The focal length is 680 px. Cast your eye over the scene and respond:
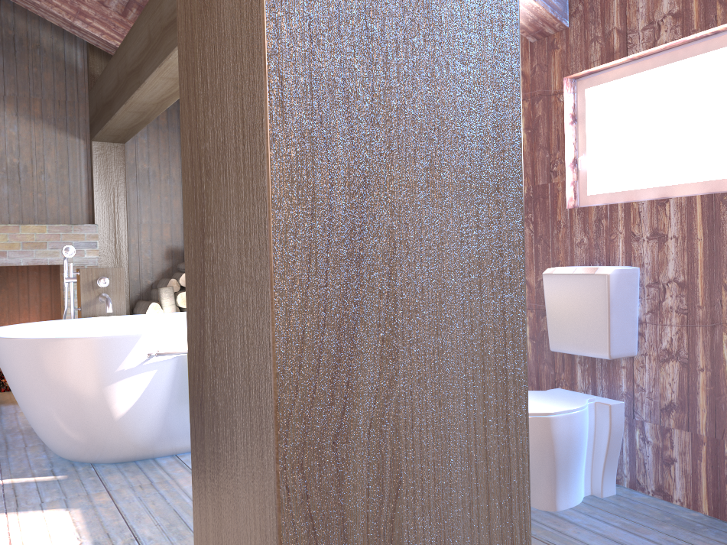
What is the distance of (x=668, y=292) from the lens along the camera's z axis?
102 inches

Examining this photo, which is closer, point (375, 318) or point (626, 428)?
point (375, 318)

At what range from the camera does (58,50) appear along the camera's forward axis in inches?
214

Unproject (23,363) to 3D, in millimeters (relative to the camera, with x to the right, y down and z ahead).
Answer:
(-1549, 414, 3065)

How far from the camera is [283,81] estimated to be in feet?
1.70

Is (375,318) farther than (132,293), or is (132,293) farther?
(132,293)

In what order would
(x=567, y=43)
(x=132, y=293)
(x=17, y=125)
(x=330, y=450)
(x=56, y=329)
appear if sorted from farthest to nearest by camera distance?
(x=132, y=293) → (x=17, y=125) → (x=56, y=329) → (x=567, y=43) → (x=330, y=450)

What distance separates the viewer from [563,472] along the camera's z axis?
2541 millimetres

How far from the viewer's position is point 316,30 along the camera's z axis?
1.74 feet

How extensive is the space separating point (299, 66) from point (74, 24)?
5046mm

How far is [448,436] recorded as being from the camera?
0.60 meters

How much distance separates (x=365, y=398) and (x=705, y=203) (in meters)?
2.29

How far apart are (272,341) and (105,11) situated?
5.17 metres

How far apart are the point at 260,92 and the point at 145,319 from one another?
395 centimetres

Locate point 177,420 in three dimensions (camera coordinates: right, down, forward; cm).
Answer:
(-91, 72, 330)

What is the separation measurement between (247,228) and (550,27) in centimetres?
283

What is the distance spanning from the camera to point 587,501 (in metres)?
2.66

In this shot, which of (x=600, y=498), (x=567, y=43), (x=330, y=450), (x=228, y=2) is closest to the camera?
(x=330, y=450)

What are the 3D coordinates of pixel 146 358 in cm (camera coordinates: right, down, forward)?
(-101, 40, 315)

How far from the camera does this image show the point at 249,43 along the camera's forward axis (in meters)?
0.54

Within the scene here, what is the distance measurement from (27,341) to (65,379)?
0.78 feet

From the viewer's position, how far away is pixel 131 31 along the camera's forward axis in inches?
158

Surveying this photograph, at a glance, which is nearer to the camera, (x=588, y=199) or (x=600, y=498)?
(x=600, y=498)
